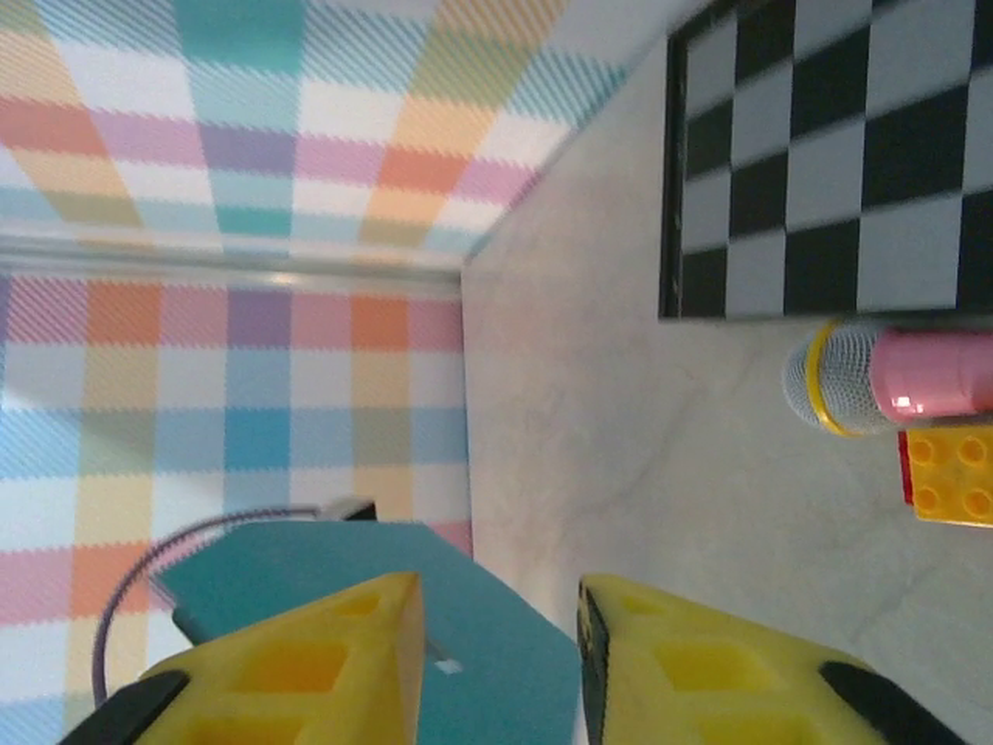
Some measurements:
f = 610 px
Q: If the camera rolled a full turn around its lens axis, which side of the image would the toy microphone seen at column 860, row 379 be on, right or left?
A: Right
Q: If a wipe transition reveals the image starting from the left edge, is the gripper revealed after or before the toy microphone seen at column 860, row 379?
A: Before
